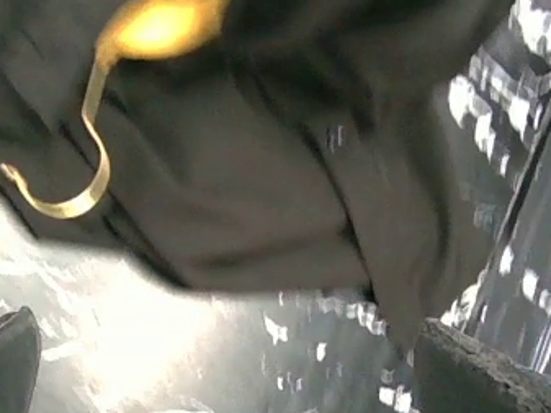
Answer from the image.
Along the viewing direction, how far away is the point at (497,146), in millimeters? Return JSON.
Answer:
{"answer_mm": 496}
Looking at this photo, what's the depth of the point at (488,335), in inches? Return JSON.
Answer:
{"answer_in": 18.4}
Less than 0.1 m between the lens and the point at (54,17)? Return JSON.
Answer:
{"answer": false}
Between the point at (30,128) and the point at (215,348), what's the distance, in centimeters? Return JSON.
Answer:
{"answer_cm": 15.7}
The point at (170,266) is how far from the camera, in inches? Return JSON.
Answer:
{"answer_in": 13.2}
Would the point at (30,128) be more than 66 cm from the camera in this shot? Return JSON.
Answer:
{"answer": false}
